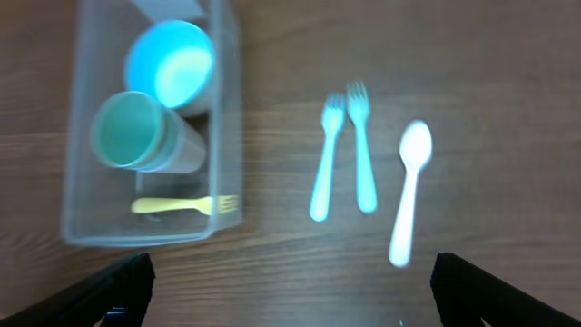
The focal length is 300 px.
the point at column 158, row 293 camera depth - 15 inches
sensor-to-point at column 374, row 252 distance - 13 inches
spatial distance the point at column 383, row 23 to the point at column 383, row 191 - 8 inches
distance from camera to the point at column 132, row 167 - 11 inches
